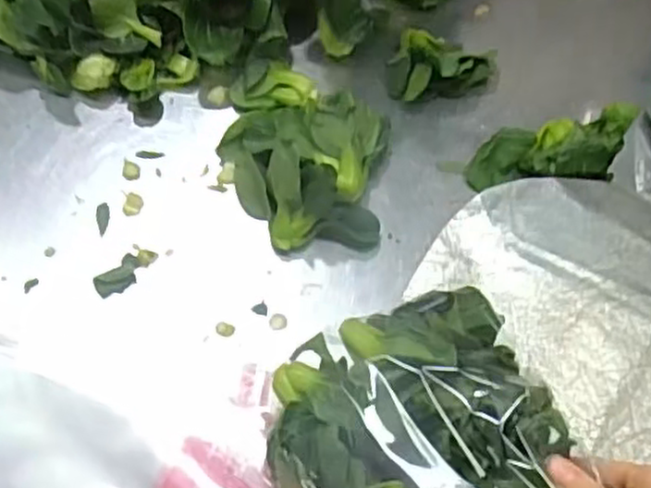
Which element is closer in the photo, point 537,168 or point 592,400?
point 592,400

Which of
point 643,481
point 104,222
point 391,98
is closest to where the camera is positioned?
point 643,481

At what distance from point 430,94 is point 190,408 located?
339mm

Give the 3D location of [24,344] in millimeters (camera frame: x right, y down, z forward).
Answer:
(-213, 71, 514)

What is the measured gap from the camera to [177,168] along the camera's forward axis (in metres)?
0.596

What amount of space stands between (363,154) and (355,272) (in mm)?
96

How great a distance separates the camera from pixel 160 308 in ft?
1.763

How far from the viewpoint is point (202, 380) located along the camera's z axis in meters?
0.508

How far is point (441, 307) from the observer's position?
45.3 centimetres

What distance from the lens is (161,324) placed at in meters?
0.530

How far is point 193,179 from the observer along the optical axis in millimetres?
592

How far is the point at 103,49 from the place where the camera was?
618 mm

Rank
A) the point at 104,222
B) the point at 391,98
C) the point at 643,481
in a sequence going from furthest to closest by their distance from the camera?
the point at 391,98
the point at 104,222
the point at 643,481

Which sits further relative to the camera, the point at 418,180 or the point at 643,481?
the point at 418,180

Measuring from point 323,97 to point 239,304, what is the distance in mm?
192

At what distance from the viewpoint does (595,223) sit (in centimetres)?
54.5

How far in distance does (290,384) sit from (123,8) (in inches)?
14.46

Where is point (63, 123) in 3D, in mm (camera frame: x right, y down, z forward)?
(-222, -102, 617)

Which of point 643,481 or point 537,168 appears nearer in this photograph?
point 643,481

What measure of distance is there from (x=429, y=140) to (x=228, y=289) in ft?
0.711

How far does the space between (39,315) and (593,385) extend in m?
0.398

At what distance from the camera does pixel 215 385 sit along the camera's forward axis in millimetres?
506

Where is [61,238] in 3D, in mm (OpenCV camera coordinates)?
(-204, -4, 562)
